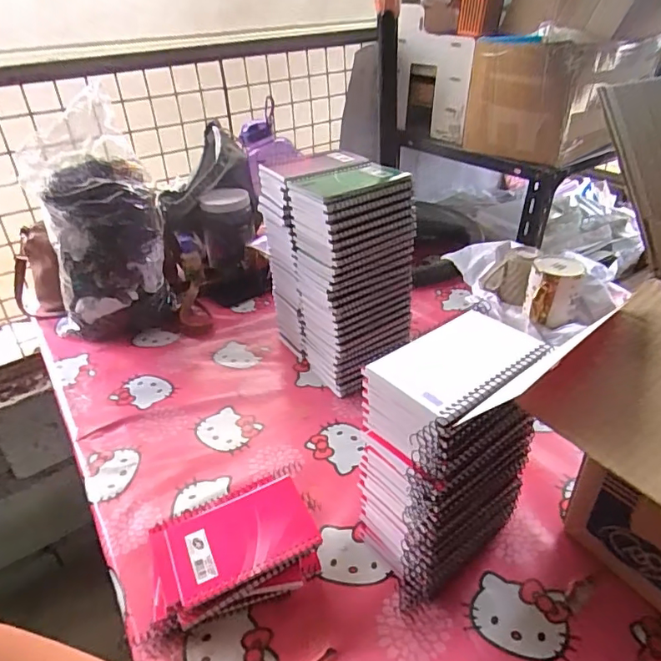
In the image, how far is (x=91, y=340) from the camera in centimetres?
83.0

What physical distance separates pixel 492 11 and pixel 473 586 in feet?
3.786

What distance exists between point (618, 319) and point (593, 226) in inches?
40.37

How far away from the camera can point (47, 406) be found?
106.5 centimetres

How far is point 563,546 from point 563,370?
0.261 m

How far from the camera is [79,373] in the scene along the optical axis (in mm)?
776

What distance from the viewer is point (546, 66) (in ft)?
2.956

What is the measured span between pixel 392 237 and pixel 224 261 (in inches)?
18.97

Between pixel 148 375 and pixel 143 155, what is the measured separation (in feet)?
1.722

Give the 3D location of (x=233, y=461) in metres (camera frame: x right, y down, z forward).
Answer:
(-0.119, 0.160, 0.618)

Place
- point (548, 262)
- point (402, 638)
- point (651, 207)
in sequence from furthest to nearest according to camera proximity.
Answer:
1. point (548, 262)
2. point (402, 638)
3. point (651, 207)

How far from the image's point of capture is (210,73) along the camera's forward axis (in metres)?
1.028

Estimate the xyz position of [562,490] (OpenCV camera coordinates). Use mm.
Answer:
(256, 177, 565)

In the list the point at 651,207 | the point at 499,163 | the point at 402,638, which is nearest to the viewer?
the point at 651,207

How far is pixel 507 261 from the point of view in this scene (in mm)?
870

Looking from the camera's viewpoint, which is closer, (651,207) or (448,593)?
(651,207)

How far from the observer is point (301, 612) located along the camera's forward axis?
468 mm

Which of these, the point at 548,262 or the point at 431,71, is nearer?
the point at 548,262

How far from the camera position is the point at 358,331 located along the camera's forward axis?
676 mm

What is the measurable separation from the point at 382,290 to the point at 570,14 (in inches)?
28.74

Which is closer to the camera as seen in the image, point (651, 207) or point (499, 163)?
point (651, 207)

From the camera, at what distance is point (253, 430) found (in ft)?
2.182

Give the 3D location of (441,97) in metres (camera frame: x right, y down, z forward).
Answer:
(0.264, -0.558, 1.214)
